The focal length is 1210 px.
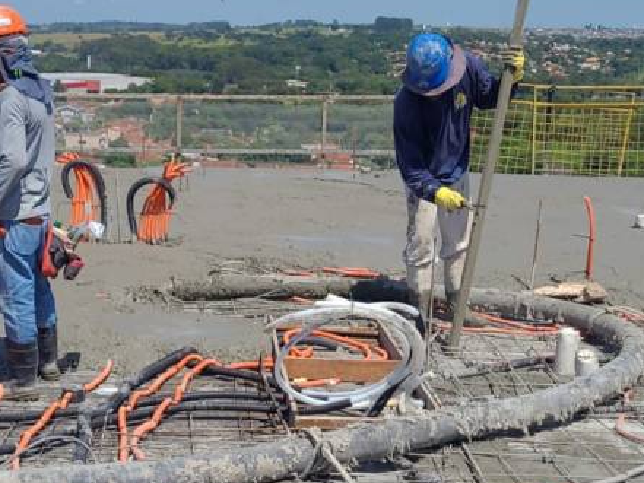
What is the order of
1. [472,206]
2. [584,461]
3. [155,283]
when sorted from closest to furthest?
[584,461] → [472,206] → [155,283]

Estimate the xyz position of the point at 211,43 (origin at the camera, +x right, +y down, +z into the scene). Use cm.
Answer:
(-440, -784, 4780)

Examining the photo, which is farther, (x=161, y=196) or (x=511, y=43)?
(x=161, y=196)

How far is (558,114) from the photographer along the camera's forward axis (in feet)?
58.8

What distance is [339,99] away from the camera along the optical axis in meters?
17.7

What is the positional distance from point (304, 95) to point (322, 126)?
0.55m

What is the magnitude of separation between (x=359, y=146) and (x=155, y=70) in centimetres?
1854

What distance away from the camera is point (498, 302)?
8.28 meters

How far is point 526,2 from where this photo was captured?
243 inches

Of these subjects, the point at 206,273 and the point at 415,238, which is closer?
the point at 415,238

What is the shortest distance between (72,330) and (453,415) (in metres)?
2.71

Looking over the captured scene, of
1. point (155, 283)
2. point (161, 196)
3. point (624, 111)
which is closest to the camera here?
point (155, 283)

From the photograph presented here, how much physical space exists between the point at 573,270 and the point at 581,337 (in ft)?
7.69

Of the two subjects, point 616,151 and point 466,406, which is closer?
point 466,406

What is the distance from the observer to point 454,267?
7684 millimetres

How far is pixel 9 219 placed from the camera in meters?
5.84

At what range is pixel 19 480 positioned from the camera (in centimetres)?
449

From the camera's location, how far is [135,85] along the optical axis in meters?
26.0

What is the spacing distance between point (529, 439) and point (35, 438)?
7.62 feet

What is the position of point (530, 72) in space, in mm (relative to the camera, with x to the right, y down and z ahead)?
(3446, -2837, 21104)

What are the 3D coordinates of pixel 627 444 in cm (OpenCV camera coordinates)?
(142, 96, 593)

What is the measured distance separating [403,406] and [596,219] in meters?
7.74

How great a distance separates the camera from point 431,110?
7184 millimetres
